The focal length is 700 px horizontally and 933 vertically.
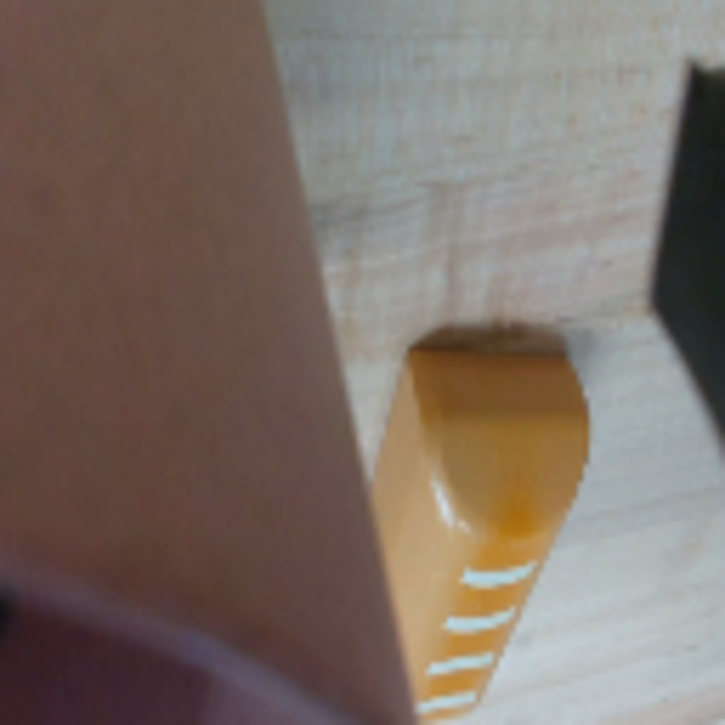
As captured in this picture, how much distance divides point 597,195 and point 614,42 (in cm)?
2.7

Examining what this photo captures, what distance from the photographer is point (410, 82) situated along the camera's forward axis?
13.0 centimetres

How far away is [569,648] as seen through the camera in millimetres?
263

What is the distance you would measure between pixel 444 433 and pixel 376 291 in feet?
0.093

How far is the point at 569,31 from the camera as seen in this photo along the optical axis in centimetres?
13.4

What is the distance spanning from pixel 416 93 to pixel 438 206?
0.81 inches

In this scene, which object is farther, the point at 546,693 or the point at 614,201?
the point at 546,693

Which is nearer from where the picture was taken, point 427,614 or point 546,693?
point 427,614

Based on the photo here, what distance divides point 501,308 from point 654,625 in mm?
159

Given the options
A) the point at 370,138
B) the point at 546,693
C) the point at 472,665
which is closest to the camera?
the point at 370,138

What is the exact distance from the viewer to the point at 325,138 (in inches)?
5.19

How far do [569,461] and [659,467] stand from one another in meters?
0.069

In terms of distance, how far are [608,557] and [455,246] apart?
126 millimetres

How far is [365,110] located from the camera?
0.131 m

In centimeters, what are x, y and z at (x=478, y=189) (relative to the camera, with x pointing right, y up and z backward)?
(2.4, 2.7, -14.7)

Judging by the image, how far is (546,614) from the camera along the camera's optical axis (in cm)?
24.6

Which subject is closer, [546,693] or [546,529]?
[546,529]

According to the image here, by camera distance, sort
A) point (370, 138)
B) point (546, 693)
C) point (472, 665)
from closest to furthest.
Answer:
point (370, 138) < point (472, 665) < point (546, 693)

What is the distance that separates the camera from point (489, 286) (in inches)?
6.34

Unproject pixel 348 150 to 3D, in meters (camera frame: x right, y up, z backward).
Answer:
(-0.003, 0.030, -0.134)

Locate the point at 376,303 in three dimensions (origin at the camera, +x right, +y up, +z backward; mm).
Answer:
(3, 10, -155)

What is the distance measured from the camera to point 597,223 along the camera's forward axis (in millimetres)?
160

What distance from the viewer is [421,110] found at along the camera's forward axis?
13.4 centimetres
